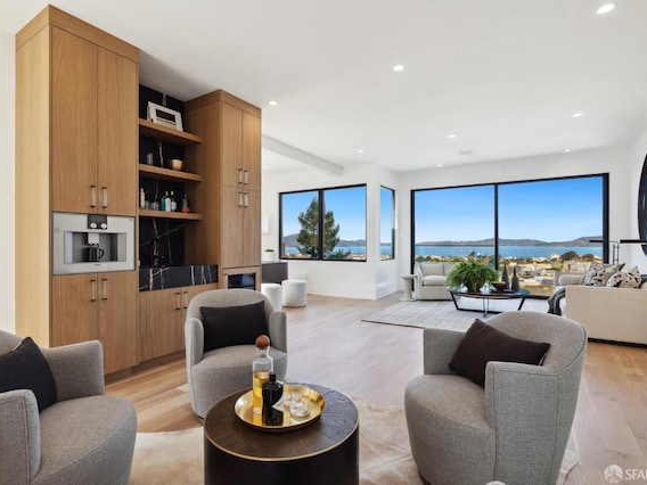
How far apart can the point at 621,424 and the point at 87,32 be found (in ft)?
15.8

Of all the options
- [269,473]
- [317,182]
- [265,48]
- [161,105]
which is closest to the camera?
[269,473]

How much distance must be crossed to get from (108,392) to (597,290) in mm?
5233

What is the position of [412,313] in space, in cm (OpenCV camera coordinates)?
(146, 116, 596)

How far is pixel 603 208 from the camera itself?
700cm

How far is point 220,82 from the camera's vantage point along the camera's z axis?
390cm

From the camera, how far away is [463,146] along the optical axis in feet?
21.3

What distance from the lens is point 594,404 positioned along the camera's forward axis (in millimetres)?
2723

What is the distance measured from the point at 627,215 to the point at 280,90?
6.64m

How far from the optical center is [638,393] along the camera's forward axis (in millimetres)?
2910

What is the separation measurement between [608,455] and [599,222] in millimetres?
6417

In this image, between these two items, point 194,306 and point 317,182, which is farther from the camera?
point 317,182

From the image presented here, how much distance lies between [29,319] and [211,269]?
1615 mm

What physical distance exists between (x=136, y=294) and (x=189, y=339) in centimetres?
114

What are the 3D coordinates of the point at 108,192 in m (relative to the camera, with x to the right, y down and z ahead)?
(-1.82, -0.42, 3.04)

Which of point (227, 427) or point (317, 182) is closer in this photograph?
point (227, 427)

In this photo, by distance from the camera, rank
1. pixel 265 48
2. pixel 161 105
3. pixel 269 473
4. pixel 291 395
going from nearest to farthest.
1. pixel 269 473
2. pixel 291 395
3. pixel 265 48
4. pixel 161 105

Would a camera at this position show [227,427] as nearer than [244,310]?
Yes

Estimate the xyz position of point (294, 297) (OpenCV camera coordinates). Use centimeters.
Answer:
(-55, 103, 674)

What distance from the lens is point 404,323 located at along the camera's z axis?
525 centimetres

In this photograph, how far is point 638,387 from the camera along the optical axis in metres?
3.02

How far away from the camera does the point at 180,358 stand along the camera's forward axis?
3.75m

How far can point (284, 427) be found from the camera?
1426 millimetres
